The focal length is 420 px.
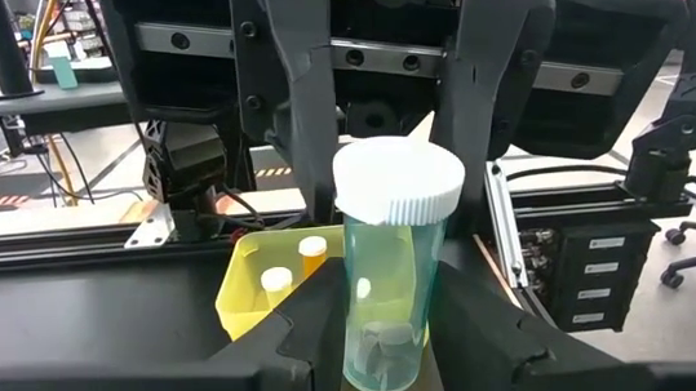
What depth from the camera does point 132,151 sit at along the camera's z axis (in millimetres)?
3274

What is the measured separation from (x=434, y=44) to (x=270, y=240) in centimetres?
32.5

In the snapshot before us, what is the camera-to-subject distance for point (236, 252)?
0.41 meters

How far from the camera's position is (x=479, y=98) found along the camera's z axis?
0.394ft

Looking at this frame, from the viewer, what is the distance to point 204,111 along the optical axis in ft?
0.54

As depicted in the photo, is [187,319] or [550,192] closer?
[187,319]

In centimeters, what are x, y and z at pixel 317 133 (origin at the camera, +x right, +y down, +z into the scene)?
(-0.7, -1.4, 9.6)

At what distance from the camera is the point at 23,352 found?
390mm

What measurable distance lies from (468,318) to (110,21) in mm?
148

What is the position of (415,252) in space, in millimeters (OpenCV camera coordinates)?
(13, 11, 83)

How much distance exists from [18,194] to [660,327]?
3.52m

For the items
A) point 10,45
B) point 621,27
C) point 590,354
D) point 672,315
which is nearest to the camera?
point 590,354

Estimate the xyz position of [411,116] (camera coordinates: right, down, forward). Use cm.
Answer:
(2.4, -2.9, 15.7)

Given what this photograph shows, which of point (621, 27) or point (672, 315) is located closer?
point (621, 27)

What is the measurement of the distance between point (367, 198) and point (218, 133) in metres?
0.47

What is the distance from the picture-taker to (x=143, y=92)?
0.16m

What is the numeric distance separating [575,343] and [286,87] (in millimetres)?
113

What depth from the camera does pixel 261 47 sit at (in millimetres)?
133

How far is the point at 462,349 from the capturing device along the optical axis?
7.8 cm

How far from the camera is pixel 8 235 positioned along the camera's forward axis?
57.0cm

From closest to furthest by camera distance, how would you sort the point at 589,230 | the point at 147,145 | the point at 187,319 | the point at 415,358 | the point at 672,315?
the point at 415,358 < the point at 187,319 < the point at 147,145 < the point at 589,230 < the point at 672,315

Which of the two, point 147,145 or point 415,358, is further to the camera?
point 147,145

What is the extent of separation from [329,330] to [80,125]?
2.841ft
